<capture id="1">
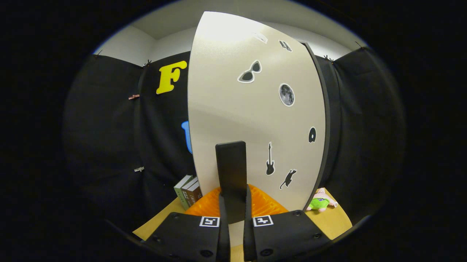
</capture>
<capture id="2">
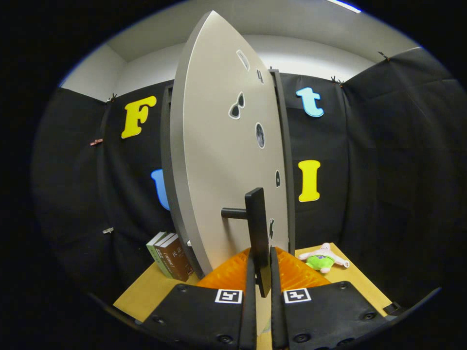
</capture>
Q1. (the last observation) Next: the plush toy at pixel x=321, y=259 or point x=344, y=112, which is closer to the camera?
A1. the plush toy at pixel x=321, y=259

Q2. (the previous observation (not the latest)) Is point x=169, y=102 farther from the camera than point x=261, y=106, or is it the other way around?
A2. point x=169, y=102

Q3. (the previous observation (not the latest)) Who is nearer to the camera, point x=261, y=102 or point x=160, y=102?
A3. point x=261, y=102

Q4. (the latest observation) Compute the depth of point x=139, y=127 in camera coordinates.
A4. about 84.6 centimeters

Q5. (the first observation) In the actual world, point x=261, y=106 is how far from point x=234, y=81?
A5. about 4.8 centimeters

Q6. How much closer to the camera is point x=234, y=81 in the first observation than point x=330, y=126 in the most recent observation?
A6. 82.1 centimeters

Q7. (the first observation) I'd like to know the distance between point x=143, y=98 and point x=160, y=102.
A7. about 20.7 centimeters

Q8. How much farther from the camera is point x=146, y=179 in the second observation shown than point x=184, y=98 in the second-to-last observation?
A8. 14.6 centimeters

